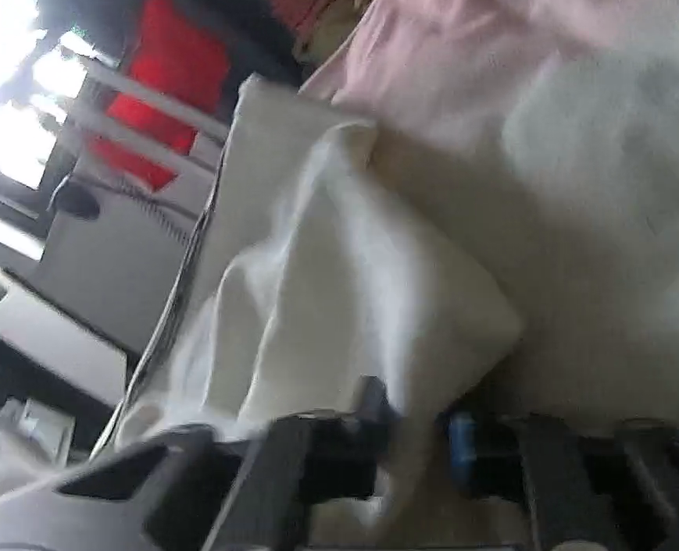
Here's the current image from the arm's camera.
Q1. Which is the more faraway one, pixel (380, 45) or pixel (312, 55)? Answer in JSON.
A1. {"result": "pixel (312, 55)"}

Q2. What depth would a depth sensor at the camera report for pixel (655, 488)? Measure in mm. Answer in JSON.
A2. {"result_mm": 63}

Q3. how far away is pixel (657, 307) from the camera in this shot
Measure in mm. Answer in JSON.
A3. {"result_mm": 111}

